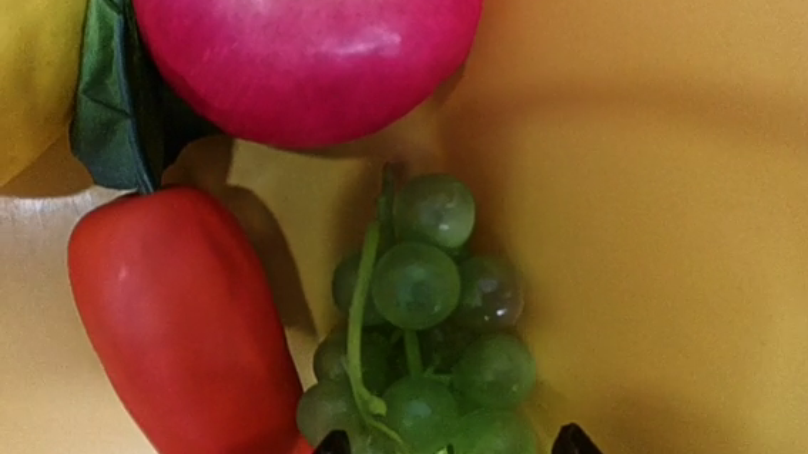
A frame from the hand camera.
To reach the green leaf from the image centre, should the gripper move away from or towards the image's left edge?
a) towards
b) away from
a) towards

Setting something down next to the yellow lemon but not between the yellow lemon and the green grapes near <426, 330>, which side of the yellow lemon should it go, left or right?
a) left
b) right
a) left

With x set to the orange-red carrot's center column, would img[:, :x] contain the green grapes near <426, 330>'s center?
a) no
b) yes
a) no

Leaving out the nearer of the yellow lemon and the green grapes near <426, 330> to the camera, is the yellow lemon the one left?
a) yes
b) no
b) no

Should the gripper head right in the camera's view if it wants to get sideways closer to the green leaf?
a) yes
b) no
b) no

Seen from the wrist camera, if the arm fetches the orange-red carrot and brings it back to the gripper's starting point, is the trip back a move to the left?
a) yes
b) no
b) no

